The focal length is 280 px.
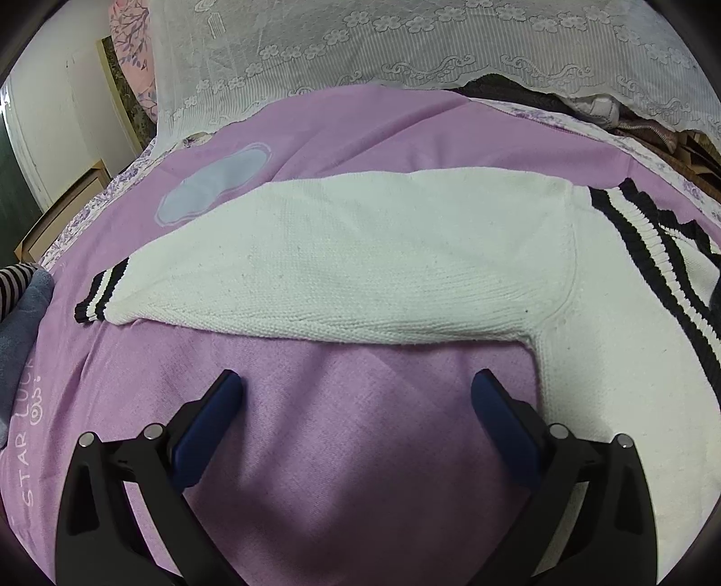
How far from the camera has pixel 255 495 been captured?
7.8 centimetres

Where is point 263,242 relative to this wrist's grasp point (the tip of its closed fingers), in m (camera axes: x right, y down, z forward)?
(-0.053, -0.066, 0.020)

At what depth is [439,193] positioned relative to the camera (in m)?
0.171

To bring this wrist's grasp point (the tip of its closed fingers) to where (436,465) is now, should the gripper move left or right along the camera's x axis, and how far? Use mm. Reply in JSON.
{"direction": "right", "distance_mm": 28}

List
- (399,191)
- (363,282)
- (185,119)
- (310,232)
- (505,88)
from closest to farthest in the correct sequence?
1. (363,282)
2. (310,232)
3. (399,191)
4. (505,88)
5. (185,119)

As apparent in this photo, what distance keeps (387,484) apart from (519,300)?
0.311 feet

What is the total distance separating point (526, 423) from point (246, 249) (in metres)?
0.156

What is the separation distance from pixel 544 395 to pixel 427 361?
0.051 m

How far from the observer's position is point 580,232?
0.435 feet

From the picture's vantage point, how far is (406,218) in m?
0.155

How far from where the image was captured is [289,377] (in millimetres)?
107

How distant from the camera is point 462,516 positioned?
6.8 centimetres

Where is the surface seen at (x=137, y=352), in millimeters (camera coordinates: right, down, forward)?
(-126, 32, 119)

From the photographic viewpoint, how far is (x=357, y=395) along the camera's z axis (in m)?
0.103

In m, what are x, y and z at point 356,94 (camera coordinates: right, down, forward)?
(-0.001, -0.303, 0.336)

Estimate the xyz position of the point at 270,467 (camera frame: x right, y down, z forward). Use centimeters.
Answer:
(-3.2, 6.4, 8.5)

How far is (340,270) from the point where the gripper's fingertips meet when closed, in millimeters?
48

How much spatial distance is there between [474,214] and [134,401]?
219 millimetres

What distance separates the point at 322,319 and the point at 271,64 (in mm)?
655

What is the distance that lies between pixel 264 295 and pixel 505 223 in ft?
0.462

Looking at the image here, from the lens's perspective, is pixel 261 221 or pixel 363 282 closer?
pixel 363 282

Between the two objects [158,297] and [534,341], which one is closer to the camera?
[534,341]

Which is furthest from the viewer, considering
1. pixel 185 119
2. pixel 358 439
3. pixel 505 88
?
pixel 185 119

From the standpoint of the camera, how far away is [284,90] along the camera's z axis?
49.0 centimetres

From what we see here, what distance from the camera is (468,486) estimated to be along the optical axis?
0.075m

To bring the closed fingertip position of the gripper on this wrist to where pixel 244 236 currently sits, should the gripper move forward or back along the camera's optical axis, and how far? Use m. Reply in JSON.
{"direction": "forward", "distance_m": 0.027}

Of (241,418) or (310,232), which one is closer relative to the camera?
(241,418)
